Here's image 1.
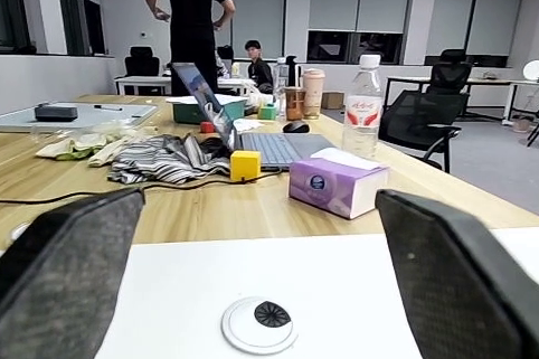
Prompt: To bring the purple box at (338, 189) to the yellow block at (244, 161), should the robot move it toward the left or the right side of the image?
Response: Left

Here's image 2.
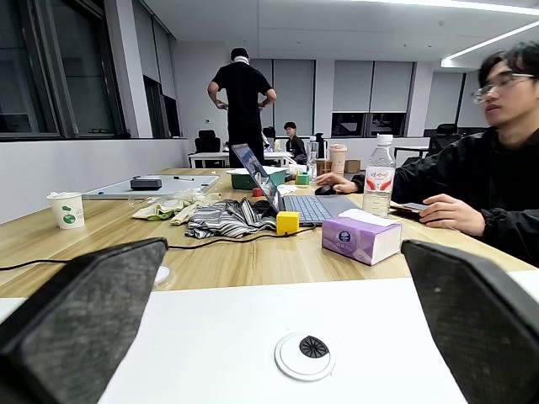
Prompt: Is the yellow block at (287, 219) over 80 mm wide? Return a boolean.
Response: False

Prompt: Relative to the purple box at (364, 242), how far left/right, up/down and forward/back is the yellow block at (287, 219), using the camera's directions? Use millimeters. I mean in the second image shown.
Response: Left: 123 mm, up: 39 mm and forward: 122 mm

